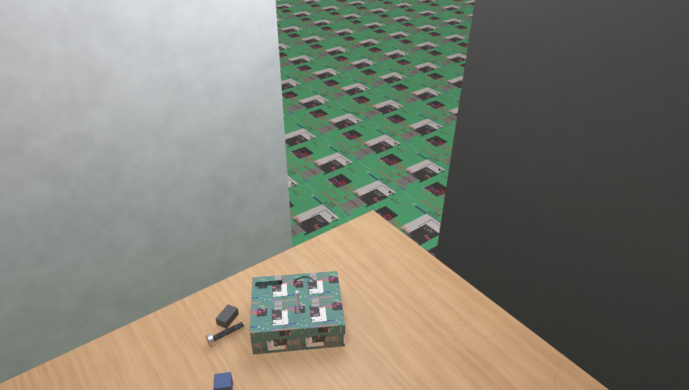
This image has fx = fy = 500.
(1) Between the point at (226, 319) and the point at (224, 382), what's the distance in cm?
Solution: 11.5
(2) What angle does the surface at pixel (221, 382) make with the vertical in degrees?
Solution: 90
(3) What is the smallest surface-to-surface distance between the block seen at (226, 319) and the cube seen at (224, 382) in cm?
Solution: 9.4
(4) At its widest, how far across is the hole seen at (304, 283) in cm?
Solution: 3.1
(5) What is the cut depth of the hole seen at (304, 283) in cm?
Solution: 0.4
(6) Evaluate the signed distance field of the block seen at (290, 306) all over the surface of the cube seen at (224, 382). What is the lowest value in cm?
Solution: 4.9
